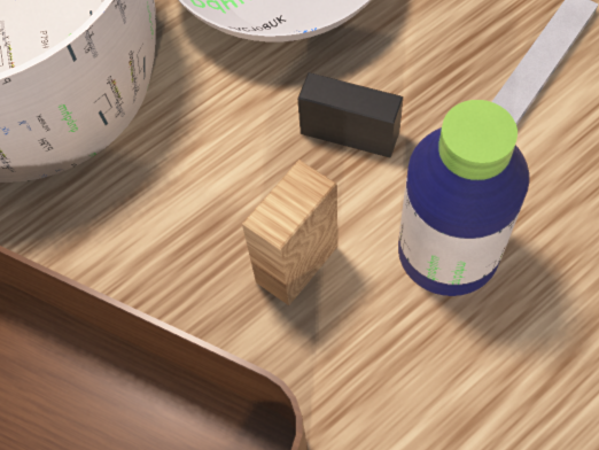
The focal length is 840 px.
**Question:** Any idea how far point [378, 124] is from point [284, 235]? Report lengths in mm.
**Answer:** approx. 100 mm

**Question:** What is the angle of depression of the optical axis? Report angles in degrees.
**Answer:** approx. 62 deg

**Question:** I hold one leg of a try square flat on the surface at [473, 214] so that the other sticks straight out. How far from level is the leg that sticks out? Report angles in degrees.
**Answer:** approx. 32 deg

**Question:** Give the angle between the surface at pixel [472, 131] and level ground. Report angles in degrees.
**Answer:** approx. 0 deg

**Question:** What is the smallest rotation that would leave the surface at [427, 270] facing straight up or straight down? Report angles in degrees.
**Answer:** approx. 90 deg

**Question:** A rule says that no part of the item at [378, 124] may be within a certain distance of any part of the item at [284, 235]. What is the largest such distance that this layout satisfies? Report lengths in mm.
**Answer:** approx. 52 mm

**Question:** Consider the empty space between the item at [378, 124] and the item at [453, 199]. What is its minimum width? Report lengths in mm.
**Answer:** approx. 35 mm

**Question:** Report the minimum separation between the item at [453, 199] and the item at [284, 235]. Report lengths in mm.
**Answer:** approx. 31 mm

